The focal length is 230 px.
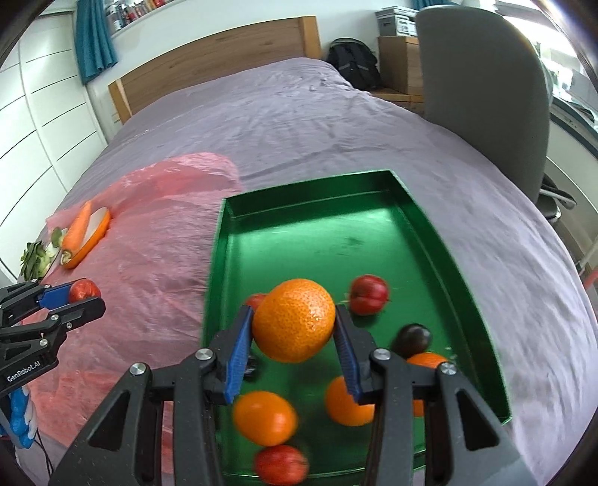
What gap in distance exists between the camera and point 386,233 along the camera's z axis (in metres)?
0.234

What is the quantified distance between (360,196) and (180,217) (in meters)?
0.250

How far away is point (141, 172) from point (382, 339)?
0.515 metres

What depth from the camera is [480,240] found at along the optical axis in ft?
0.632

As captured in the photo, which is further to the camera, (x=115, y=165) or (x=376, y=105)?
(x=115, y=165)

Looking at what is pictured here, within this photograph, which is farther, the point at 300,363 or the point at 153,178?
the point at 153,178

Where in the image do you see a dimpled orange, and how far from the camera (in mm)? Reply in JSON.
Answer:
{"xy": [293, 319], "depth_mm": 98}

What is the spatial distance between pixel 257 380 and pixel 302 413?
4.4 centimetres

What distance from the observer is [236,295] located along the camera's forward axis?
21.4 cm

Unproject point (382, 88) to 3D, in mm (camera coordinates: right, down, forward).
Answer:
(608, -1095, 1189)

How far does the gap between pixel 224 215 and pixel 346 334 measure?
21.1 centimetres

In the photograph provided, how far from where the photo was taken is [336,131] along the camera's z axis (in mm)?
434

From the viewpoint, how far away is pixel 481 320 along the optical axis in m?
0.125

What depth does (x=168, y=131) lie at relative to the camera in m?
0.727

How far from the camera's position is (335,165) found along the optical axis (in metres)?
0.337

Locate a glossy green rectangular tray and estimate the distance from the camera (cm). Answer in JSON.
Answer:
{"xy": [427, 246], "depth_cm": 20.5}

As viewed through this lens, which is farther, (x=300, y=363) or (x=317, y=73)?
(x=317, y=73)

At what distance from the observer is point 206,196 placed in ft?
1.073

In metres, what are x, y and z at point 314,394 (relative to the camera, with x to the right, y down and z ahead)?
(0.016, 0.106, 0.145)
